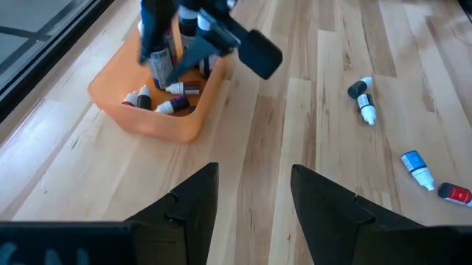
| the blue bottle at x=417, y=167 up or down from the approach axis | down |
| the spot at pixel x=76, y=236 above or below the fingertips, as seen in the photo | below |
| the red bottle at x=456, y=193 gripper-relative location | 236 millimetres to the right, 98 millimetres down and 133 millimetres forward |
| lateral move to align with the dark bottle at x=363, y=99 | 168 millimetres to the right |
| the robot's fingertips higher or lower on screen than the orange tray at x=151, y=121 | lower |
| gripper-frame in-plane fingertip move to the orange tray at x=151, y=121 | 108 millimetres to the left and 23 millimetres down |
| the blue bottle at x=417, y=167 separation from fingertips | 270 millimetres |
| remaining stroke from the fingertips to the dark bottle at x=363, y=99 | 240 millimetres |
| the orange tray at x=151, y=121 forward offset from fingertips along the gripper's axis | 162 millimetres |
